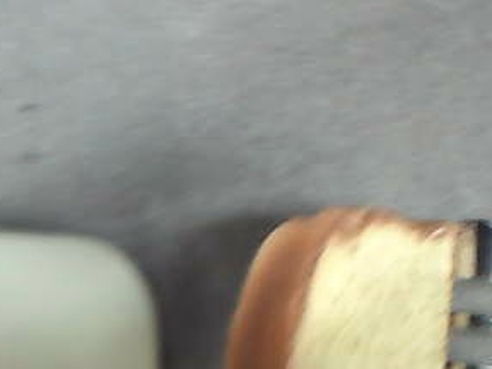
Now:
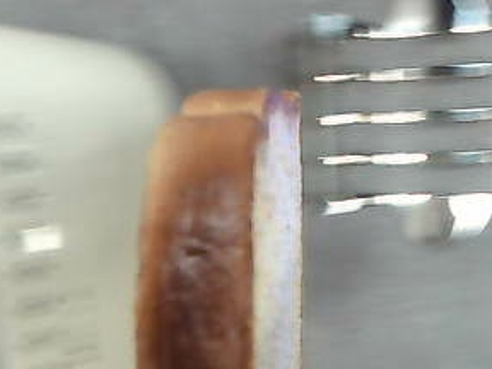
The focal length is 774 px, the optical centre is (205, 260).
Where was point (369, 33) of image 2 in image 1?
hidden
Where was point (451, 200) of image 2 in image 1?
out of view
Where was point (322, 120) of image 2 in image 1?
hidden
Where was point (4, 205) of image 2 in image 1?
out of view
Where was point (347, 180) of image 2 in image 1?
out of view
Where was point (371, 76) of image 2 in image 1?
hidden
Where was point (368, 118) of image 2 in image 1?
hidden
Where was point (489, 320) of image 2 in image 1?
out of view
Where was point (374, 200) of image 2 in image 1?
out of view
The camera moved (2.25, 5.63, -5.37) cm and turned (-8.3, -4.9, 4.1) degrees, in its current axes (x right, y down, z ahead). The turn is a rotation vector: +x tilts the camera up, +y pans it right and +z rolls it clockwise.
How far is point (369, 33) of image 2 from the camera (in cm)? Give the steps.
Match in image 1: hidden, so can't triangulate
Estimated depth ~ 35.7 cm
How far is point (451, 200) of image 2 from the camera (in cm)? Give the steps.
Match in image 1: out of view, so can't triangulate
Estimated depth ~ 35.2 cm
